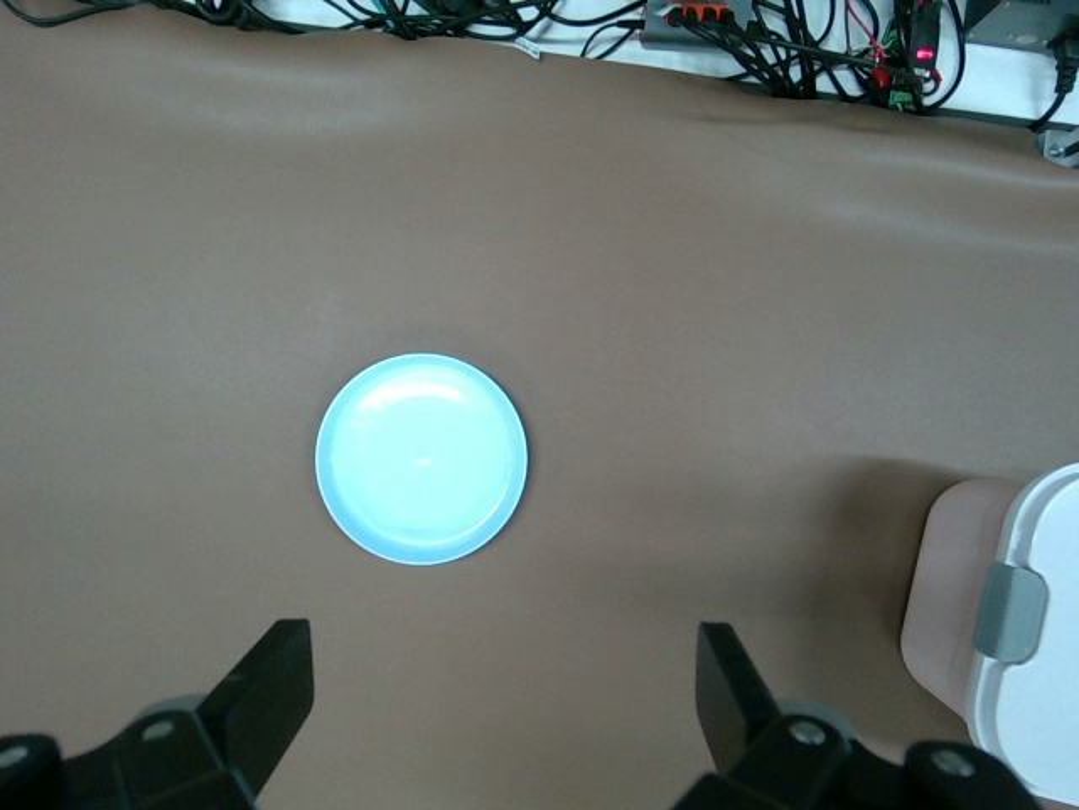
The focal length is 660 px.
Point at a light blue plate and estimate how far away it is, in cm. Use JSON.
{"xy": [424, 458], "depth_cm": 58.6}
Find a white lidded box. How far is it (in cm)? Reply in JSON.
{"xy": [1030, 674], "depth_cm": 44.7}
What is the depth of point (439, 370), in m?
0.583
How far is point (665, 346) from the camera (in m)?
0.600
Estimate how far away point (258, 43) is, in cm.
59.6
